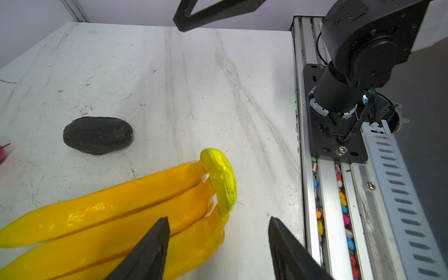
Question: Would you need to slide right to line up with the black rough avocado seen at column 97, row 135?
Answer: no

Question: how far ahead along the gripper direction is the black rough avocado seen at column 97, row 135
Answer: about 13.8 centimetres

